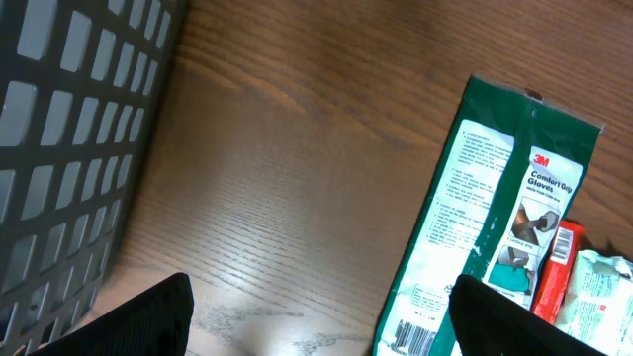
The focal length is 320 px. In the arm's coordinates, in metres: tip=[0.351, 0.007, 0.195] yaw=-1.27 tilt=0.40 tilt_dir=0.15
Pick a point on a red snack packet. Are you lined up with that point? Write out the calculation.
Red snack packet: at (559, 265)
Going straight down, the gripper lands at: (304, 200)
Gap right in the picture ≈ 0.242 m
Gap up in the picture ≈ -0.061 m
Picture right, in the arm's axes = (cos(yaw), sin(yaw)) = (cos(-1.27), sin(-1.27)) = (0.296, -0.955)
Picture up, in the arm's axes = (-sin(yaw), cos(yaw)) = (0.955, 0.296)
Move = gap right × picture right + gap up × picture up = 0.242 × (0.296, -0.955) + (-0.061) × (0.955, 0.296) = (0.013, -0.249) m
Goal = tip + move = (0.351, 0.007) + (0.013, -0.249) = (0.364, -0.242) m
Length of the move = √(0.013² + (-0.249)²) = 0.249 m
Lined up (within 0.02 m)? 0.249 ≥ 0.02, so no
